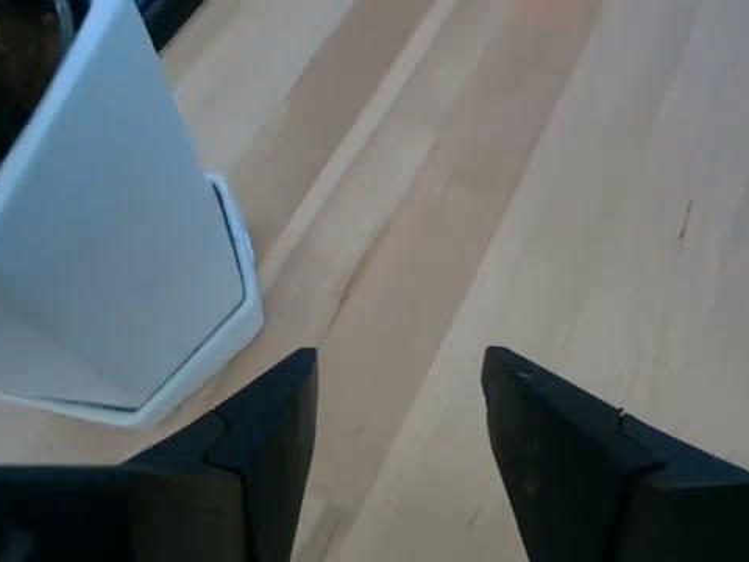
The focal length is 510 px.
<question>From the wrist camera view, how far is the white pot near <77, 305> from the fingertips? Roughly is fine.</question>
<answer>8 cm.</answer>
